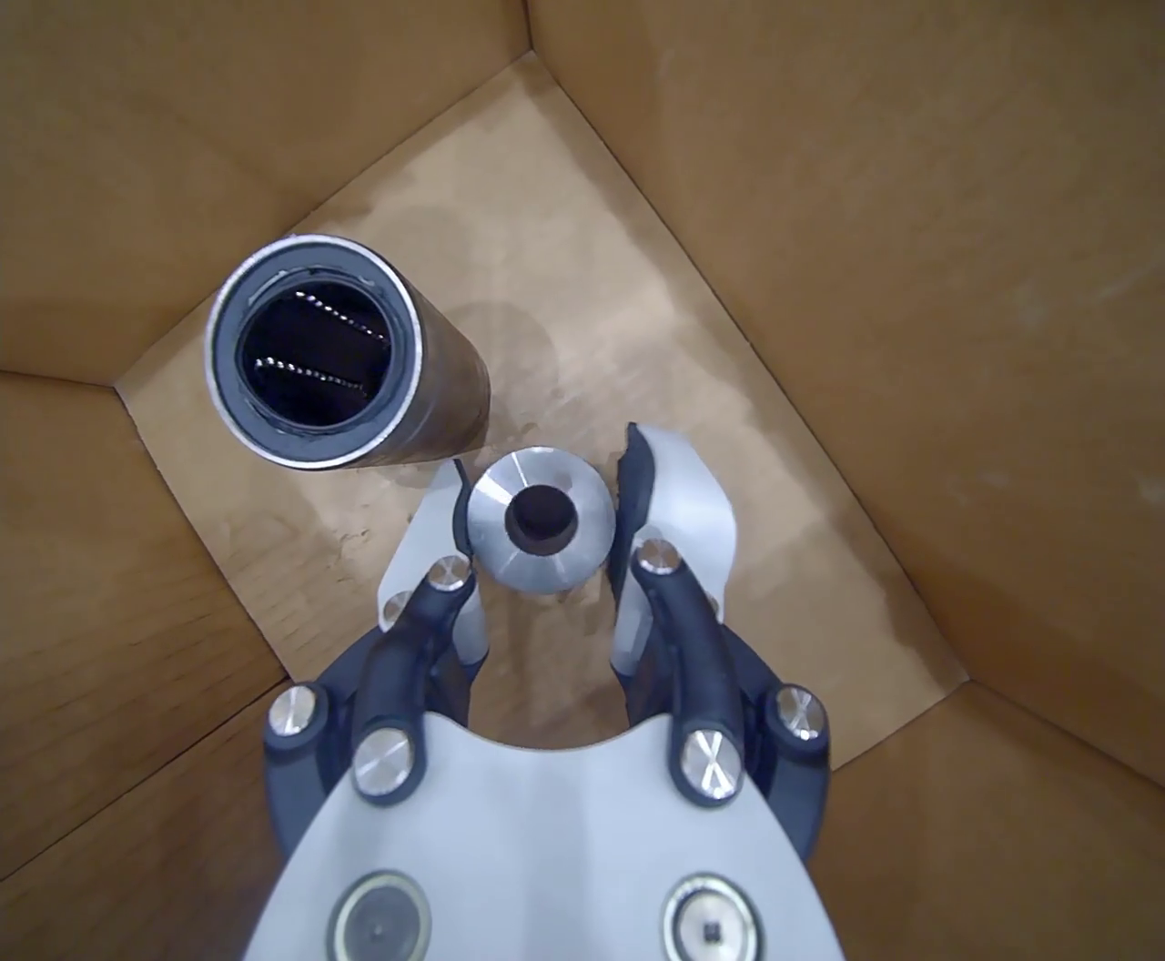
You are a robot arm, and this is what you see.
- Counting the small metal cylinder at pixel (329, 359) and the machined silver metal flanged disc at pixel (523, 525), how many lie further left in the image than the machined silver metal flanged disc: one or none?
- one
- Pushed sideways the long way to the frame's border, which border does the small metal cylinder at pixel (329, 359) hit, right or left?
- right
